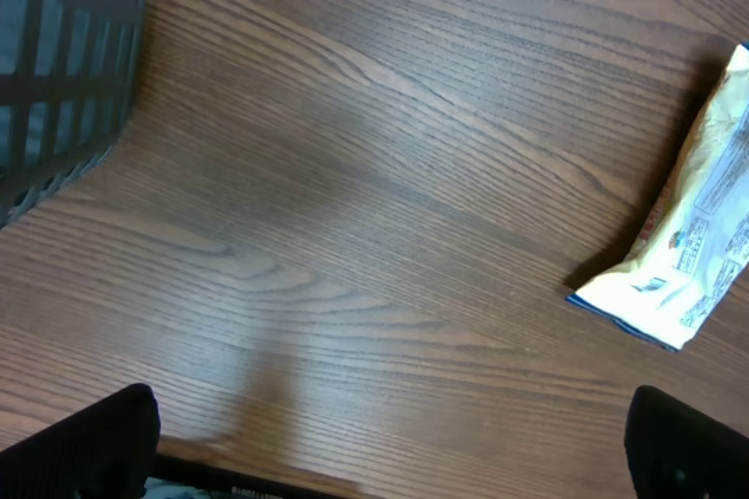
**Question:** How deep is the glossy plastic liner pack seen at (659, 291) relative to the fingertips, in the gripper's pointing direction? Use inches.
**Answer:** 9.5 inches

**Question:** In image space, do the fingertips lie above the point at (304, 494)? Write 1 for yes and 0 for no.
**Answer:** 1

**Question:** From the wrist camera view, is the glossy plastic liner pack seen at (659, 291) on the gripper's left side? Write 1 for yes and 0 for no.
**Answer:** 0

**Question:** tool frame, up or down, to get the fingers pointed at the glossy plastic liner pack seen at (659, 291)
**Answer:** down

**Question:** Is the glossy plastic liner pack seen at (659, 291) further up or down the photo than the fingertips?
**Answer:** up

